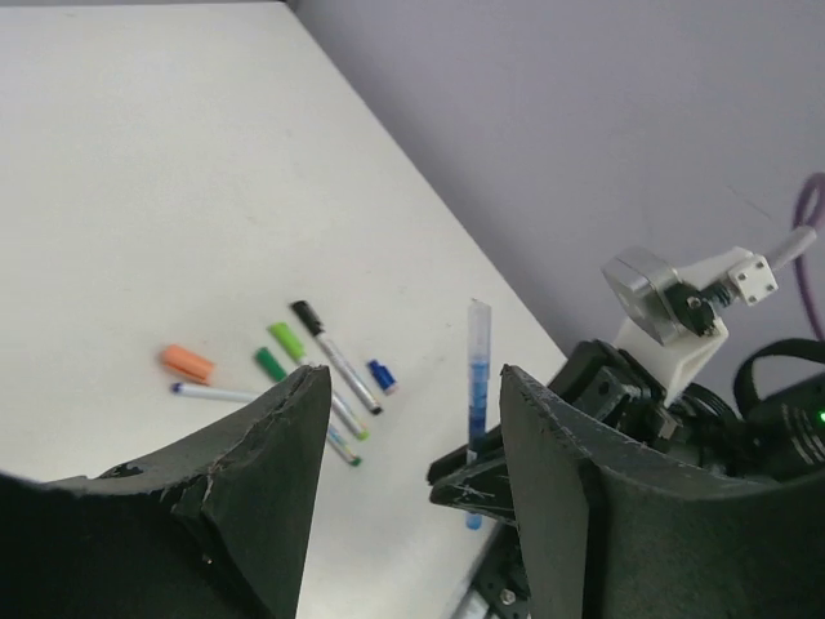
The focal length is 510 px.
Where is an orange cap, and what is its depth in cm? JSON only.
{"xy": [175, 357], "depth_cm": 40.7}
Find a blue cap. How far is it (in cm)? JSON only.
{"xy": [379, 373], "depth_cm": 52.7}
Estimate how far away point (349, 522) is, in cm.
44.8
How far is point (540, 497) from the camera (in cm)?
9.9
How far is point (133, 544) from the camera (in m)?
0.053
